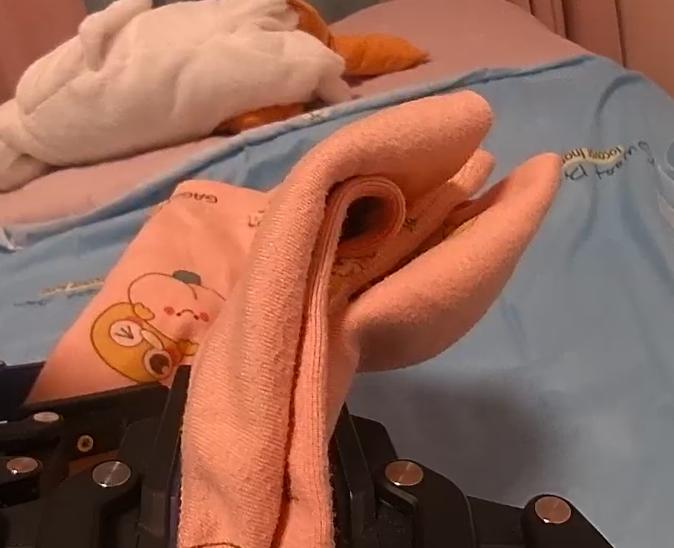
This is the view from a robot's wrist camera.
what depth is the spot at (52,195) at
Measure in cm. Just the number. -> 63.6
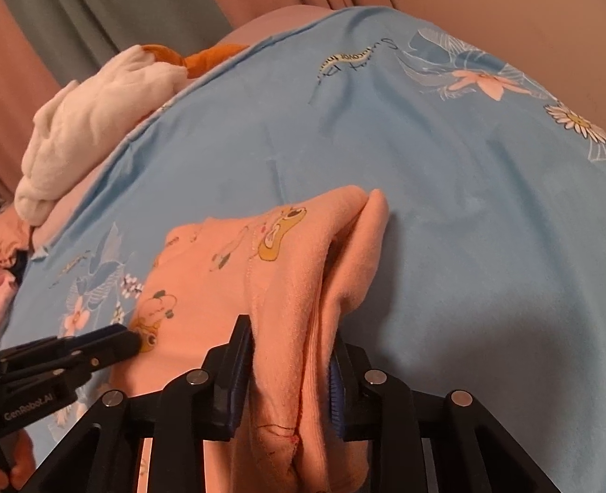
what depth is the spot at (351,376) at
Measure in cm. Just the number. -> 7.9
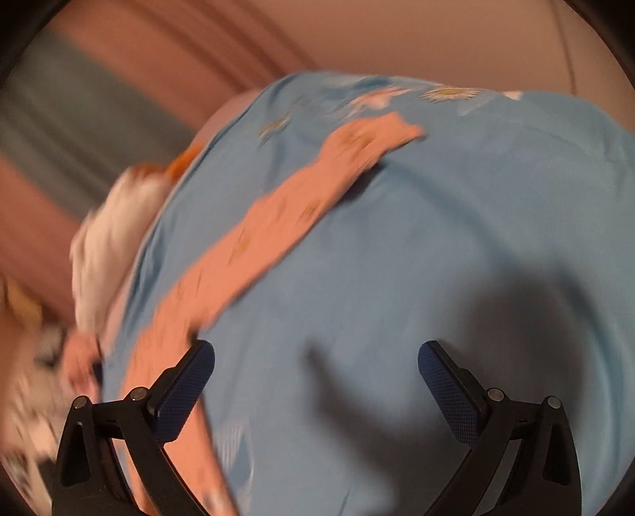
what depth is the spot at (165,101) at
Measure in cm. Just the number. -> 80.3
